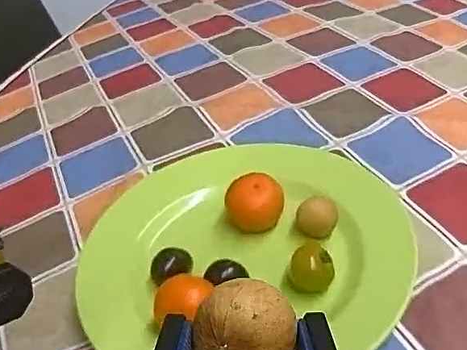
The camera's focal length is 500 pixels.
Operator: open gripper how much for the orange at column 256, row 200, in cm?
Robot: 3.9
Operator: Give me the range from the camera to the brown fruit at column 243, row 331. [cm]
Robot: 10.4
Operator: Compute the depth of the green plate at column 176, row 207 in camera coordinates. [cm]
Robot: 36.6
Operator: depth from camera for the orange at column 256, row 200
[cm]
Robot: 32.7
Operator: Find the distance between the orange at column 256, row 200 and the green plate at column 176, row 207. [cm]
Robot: 7.1
